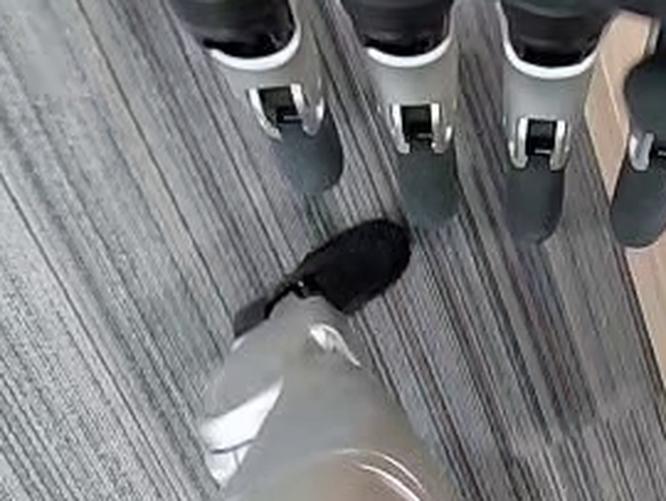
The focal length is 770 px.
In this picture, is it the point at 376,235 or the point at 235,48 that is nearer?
the point at 235,48

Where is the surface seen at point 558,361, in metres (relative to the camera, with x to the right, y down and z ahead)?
(0.236, 0.113, 0.785)

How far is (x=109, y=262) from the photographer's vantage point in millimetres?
745

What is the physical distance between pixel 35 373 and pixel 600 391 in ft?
1.805

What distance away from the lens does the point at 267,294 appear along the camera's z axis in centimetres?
75.7

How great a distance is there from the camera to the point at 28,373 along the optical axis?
742 millimetres

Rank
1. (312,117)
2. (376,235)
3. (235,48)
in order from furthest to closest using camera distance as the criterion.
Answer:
1. (376,235)
2. (312,117)
3. (235,48)

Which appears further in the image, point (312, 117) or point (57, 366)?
point (57, 366)

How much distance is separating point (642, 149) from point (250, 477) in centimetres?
19.3

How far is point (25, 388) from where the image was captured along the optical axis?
2.435 feet

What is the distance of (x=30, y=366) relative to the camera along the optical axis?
743 millimetres

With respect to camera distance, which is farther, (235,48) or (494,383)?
(494,383)

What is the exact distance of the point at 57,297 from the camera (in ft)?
2.436

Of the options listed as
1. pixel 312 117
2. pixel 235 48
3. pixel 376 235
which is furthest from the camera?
pixel 376 235

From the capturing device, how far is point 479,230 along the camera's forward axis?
0.774 metres

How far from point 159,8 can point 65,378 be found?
0.329 meters

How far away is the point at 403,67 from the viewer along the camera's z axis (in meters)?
0.158

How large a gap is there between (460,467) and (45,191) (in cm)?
45.4

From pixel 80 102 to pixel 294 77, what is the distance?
0.620 metres

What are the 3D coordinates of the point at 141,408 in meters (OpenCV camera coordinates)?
(-0.177, 0.150, 0.751)

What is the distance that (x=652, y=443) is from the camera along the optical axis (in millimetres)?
798

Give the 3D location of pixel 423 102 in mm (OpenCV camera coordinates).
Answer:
(19, -30, 170)

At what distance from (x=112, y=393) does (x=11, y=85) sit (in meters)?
0.266
